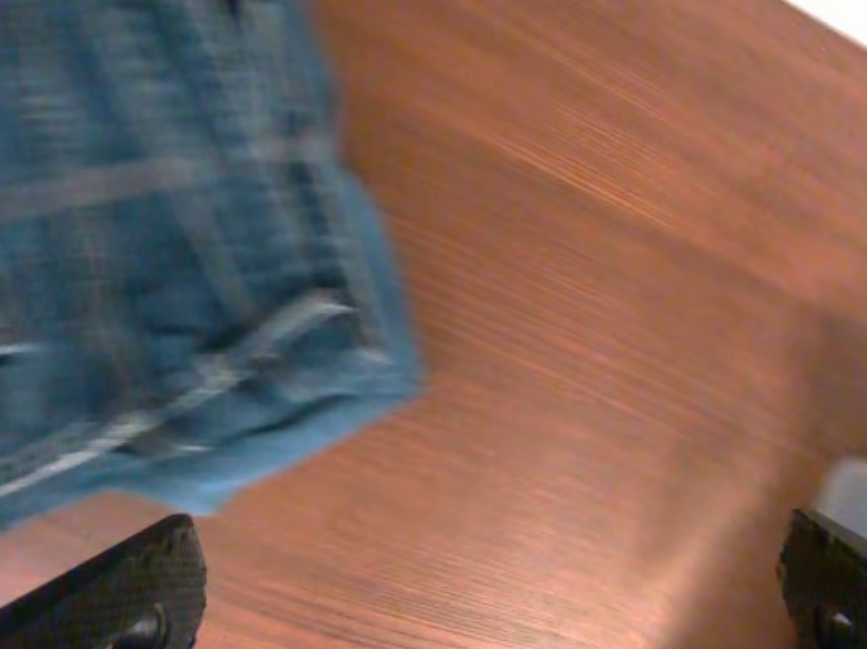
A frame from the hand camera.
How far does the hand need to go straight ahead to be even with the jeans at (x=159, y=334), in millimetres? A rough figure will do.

139 millimeters

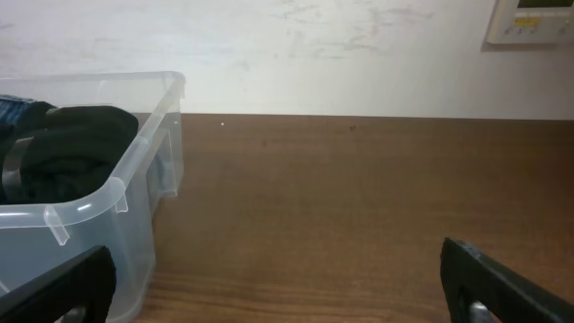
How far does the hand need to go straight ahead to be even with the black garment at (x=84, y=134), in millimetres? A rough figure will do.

204 millimeters

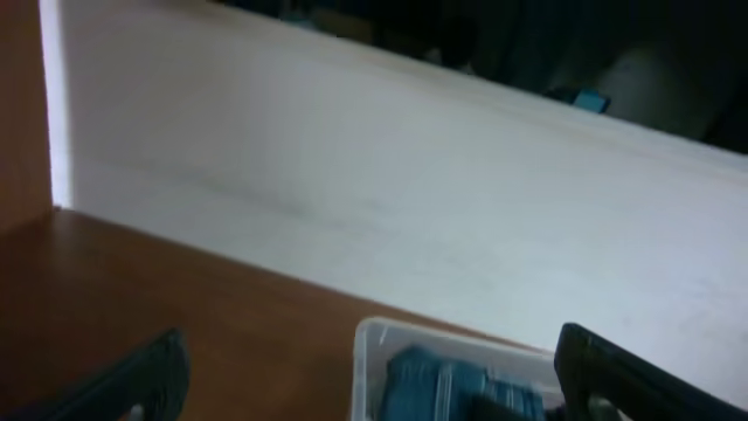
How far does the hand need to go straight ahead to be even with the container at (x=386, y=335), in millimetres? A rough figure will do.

232 millimeters

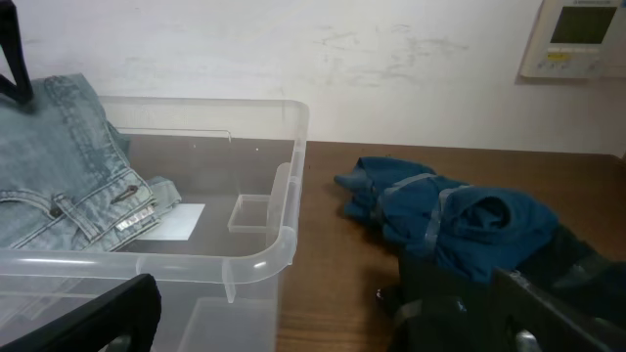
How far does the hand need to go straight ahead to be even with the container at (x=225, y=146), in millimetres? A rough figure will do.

312 millimeters

